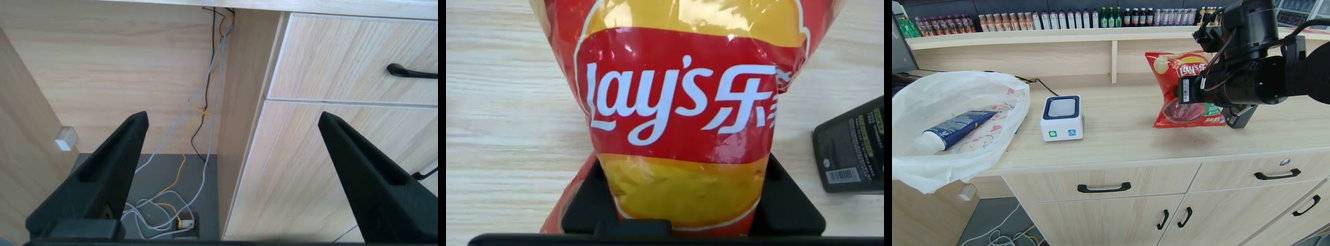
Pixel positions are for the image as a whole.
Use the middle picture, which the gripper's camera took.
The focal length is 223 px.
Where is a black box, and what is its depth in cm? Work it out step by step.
Location: (853, 154)
Edges: (848, 111), (848, 192)
Size in pixels = 192 − 111 = 81 px
Actual size ≈ 6.6 cm
Depth = focal length × actual size / size in pixels = 223 × 6.6 / 81 = 18.2 cm
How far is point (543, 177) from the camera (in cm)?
20.2
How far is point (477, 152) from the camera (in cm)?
20.7
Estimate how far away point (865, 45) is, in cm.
25.7
